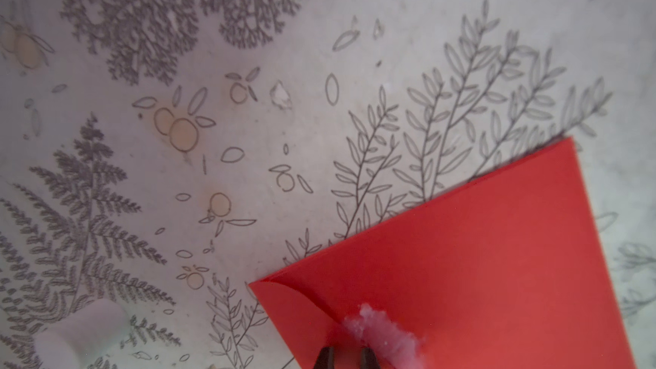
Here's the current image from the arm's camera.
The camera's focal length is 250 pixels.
Give me the fingertip distance to the white cap at 82,335. Roughly is fine. Don't use digits. Ten centimetres.
